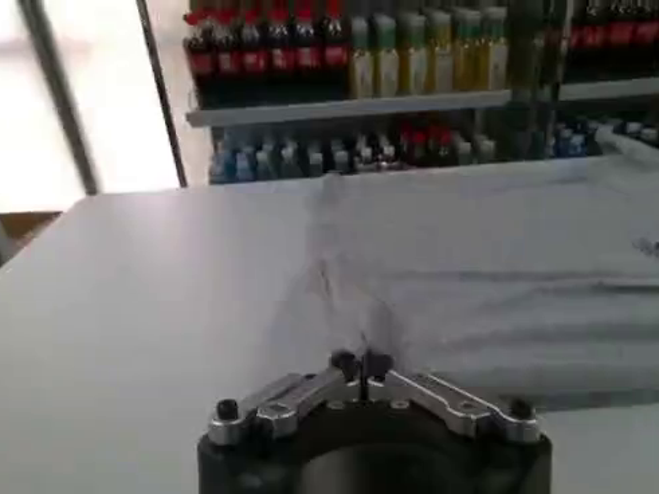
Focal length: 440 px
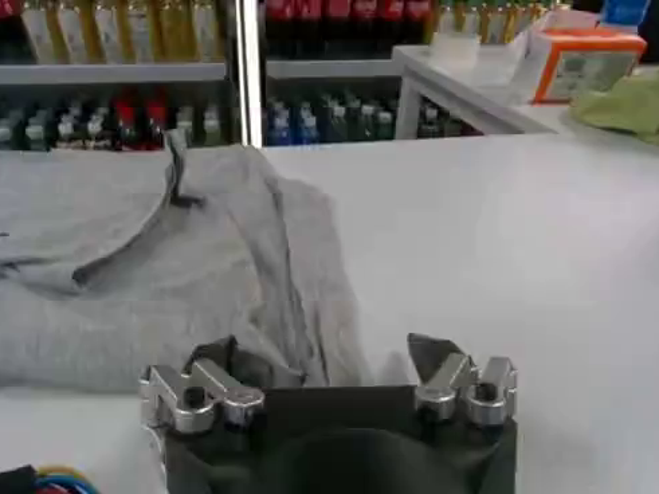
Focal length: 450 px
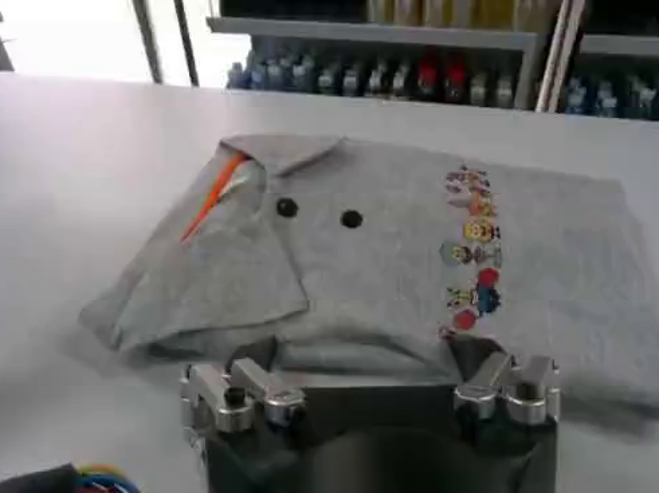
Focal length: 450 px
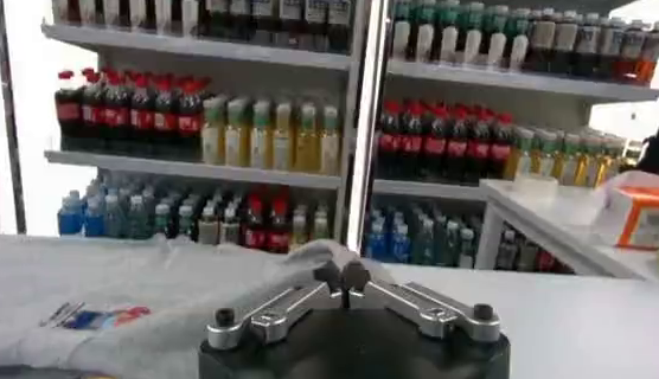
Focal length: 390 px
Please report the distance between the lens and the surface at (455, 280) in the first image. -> 31.2cm.
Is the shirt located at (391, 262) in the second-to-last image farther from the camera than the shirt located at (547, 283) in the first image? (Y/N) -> N.
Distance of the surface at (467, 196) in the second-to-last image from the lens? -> 29.2cm.
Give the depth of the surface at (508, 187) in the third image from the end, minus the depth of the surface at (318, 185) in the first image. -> -9.9cm.
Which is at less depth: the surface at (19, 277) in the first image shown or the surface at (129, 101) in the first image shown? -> The surface at (19, 277) in the first image shown.
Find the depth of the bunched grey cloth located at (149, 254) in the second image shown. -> 28.3cm.
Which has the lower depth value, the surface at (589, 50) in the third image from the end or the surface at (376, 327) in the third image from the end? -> The surface at (376, 327) in the third image from the end.
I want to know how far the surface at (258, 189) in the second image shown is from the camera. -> 36.8cm.
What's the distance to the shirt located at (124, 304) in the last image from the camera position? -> 34.2cm.
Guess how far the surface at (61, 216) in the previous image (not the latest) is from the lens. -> 34.3cm.
